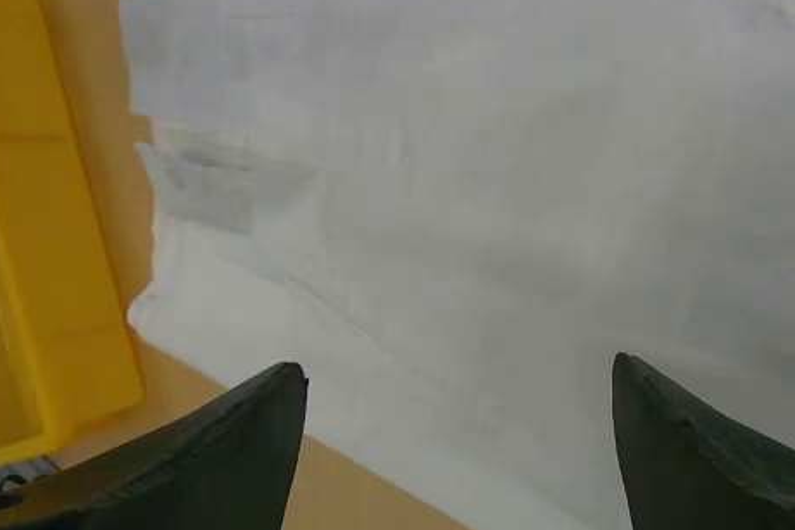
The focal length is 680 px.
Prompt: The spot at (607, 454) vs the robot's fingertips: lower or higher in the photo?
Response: lower

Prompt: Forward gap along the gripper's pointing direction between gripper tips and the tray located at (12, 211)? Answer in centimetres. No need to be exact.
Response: 20

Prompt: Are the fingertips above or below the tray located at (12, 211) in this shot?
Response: below

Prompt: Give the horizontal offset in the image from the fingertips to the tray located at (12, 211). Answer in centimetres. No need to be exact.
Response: left by 26

